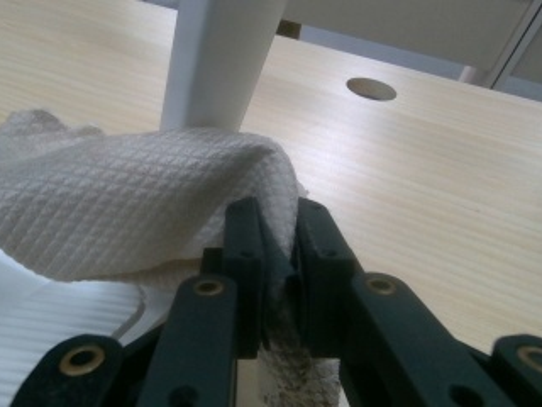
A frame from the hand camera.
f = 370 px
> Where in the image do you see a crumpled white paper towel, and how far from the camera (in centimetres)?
column 127, row 204, 8.8 cm
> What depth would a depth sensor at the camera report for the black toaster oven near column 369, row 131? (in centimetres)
no black toaster oven in view
